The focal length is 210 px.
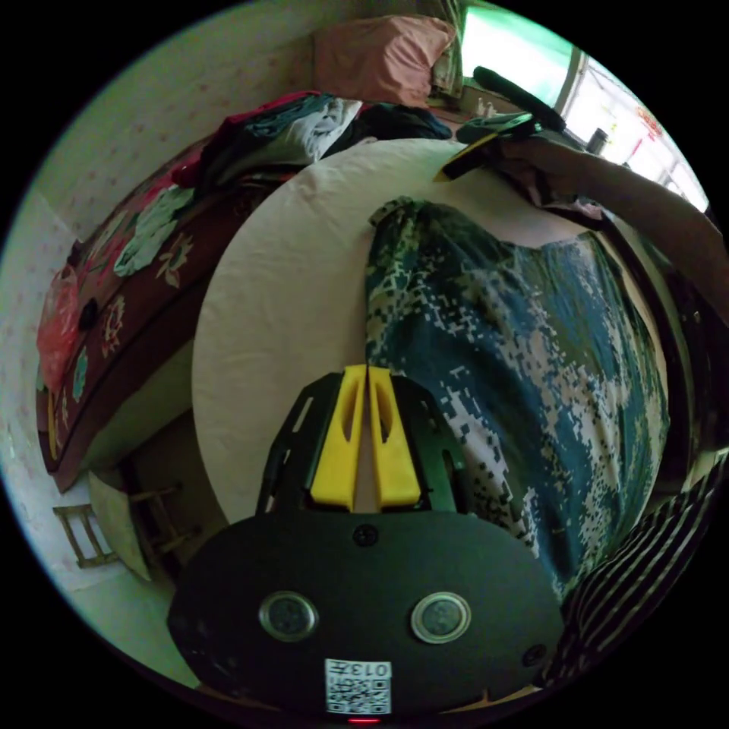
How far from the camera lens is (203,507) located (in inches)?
36.06

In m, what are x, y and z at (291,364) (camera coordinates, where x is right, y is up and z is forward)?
(-0.077, 0.006, 0.204)

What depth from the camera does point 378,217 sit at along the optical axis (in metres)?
0.240

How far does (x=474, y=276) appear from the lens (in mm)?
210

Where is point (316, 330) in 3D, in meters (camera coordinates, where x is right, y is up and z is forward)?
(-0.055, 0.041, 0.213)

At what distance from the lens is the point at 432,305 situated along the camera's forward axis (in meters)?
0.207

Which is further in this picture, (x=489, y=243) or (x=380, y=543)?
(x=489, y=243)

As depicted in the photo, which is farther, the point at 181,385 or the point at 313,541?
the point at 181,385

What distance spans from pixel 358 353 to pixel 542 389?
8.35 inches

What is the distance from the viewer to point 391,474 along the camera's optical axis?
68 millimetres

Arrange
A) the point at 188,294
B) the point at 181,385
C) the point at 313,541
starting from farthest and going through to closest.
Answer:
the point at 181,385, the point at 188,294, the point at 313,541

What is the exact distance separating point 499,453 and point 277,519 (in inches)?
7.92

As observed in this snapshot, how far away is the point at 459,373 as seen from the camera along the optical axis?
0.639ft

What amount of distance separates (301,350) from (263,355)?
4.2cm

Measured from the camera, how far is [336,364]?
0.665ft

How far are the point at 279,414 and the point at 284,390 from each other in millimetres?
24

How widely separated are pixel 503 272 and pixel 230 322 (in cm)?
34.8

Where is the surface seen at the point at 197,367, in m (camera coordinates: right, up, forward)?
(-0.205, 0.003, 0.206)

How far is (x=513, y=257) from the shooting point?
0.232 metres

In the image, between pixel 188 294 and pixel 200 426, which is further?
pixel 188 294

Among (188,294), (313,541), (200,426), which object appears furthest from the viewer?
(188,294)

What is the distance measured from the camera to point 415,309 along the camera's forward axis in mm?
205

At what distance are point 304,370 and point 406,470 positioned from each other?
157mm
